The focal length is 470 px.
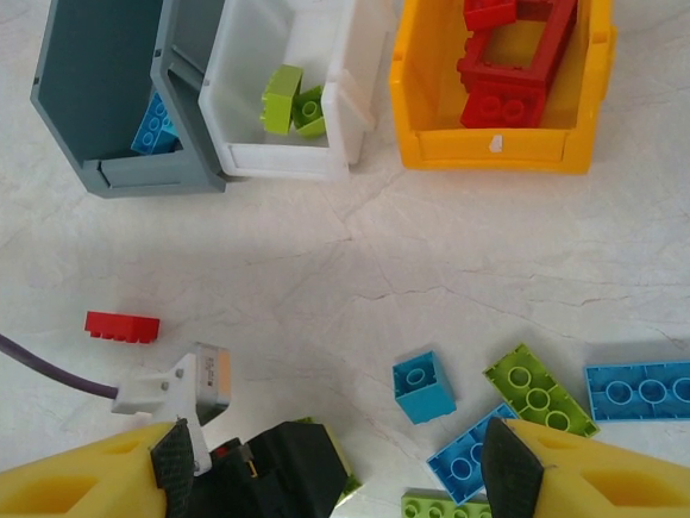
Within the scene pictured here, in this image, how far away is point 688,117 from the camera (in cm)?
30.0

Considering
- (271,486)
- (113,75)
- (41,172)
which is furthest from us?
(41,172)

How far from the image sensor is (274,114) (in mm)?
361

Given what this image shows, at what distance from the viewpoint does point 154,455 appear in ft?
0.243

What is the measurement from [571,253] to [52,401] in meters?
0.508

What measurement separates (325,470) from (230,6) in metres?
0.348

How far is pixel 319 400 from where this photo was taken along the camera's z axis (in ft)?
1.176

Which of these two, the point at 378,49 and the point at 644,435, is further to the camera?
the point at 378,49

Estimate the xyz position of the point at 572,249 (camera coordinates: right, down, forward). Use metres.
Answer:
(0.149, -0.006, 0.310)

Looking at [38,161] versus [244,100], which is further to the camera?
[38,161]

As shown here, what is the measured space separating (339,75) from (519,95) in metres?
0.123

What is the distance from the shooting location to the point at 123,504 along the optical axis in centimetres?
6.3

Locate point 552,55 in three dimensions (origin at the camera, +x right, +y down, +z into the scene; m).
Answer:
(0.134, -0.131, 0.307)

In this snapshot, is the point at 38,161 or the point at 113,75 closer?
the point at 113,75

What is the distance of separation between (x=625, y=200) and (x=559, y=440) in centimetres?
27.5

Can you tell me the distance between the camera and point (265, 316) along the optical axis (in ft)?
1.287

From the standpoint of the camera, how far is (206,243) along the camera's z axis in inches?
17.03

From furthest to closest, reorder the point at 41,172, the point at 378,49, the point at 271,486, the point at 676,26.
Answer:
the point at 41,172
the point at 378,49
the point at 676,26
the point at 271,486

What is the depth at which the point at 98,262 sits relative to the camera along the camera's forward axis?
0.487 metres

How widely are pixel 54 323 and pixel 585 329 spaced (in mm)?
511

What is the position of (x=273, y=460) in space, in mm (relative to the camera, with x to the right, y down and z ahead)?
(-41, 113, 259)

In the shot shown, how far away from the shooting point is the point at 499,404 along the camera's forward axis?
0.308 meters

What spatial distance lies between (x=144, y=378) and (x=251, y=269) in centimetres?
14.1
